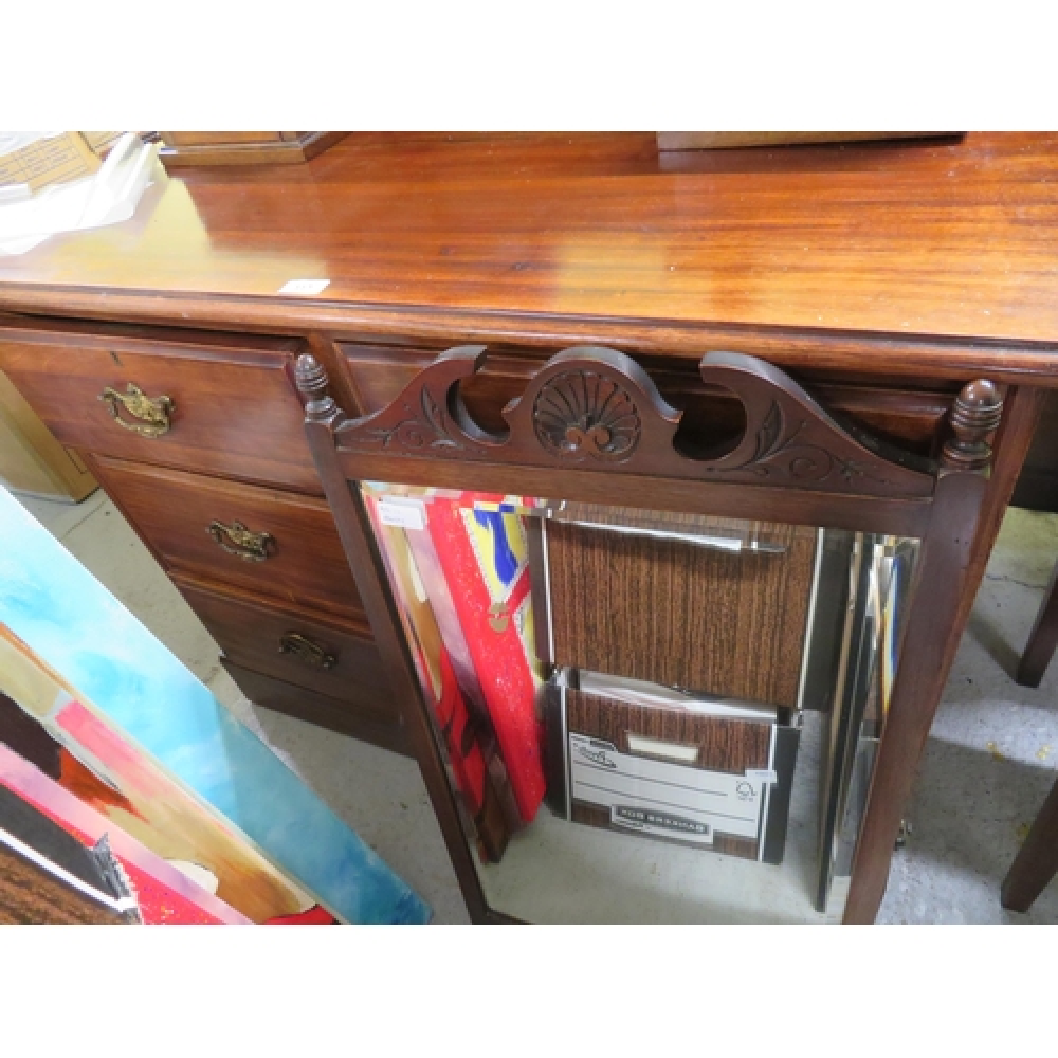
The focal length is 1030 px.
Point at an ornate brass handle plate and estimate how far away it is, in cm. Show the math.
Location: (140, 411)
Opposite edges: (100, 394), (170, 424)
Apparent span = √((170 - 100)² + (424 - 394)²) = 76 px
Physical span ≈ 8.4 cm
Distance = focal length × physical span / apparent span = 1030 × 8.4 / 76 = 113.8 cm
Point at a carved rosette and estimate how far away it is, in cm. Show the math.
Location: (587, 417)
Opposite edges: (536, 400), (640, 434)
Apparent span = √((640 - 536)² + (434 - 400)²) = 109 px
Physical span ≈ 8.3 cm
Distance = focal length × physical span / apparent span = 1030 × 8.3 / 109 = 78.4 cm
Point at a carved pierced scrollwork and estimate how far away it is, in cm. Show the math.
Location: (642, 428)
Opposite edges: (305, 396), (978, 453)
Apparent span = √((978 - 305)² + (453 - 396)²) = 675 px
Physical span ≈ 50.5 cm
Distance = focal length × physical span / apparent span = 1030 × 50.5 / 675 = 77.1 cm
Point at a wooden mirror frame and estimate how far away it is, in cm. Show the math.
Location: (650, 466)
Opposite edges: (307, 434), (968, 574)
Apparent span = √((968 - 307)² + (574 - 434)²) = 676 px
Physical span ≈ 51.9 cm
Distance = focal length × physical span / apparent span = 1030 × 51.9 / 676 = 79.1 cm
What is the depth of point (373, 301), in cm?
88.5
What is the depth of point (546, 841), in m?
1.44
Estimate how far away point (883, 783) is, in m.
0.93
